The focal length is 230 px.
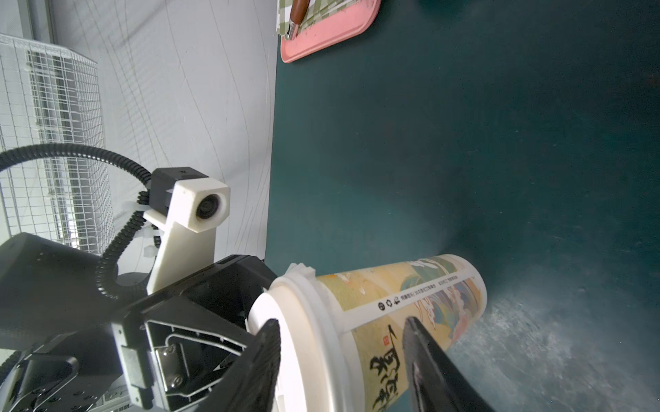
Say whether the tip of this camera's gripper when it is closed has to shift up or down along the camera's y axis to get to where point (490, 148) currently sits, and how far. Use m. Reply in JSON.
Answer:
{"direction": "up", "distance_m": 0.095}

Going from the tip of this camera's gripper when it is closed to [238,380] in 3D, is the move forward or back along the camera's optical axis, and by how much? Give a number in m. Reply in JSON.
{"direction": "back", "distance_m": 0.025}

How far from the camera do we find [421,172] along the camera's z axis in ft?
0.841

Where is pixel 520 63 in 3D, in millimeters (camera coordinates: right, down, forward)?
(150, -105, 185)

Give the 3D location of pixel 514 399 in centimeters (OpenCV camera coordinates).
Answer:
(14.9, 15.1, 19.0)

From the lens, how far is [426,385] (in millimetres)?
79

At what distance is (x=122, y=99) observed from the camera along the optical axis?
1.549 ft

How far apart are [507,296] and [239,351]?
0.209 metres

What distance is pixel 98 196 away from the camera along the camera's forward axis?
459 mm

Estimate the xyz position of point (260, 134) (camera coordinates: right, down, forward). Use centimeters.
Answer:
(-19.1, -17.1, 61.4)

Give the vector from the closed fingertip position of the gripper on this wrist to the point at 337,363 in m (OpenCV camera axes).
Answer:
(0.001, 0.016, 0.008)

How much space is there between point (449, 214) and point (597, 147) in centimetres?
10.8

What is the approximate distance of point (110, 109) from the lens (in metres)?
0.468

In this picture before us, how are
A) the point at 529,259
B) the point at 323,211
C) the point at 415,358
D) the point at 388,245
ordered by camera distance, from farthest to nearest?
the point at 323,211
the point at 388,245
the point at 529,259
the point at 415,358

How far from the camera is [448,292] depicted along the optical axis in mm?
170

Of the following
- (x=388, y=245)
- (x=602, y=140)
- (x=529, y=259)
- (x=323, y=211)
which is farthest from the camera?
(x=323, y=211)

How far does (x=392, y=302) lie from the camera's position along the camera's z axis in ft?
0.453

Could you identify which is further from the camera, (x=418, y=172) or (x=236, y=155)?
(x=236, y=155)

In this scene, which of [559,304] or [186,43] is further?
[186,43]

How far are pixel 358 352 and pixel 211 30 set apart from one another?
639 mm

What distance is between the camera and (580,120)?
158mm

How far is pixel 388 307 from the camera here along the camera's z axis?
0.440 ft

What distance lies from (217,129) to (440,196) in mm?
536

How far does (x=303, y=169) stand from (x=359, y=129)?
17.1 cm

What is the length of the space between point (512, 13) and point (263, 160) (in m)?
0.562

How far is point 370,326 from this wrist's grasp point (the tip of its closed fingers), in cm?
3.4
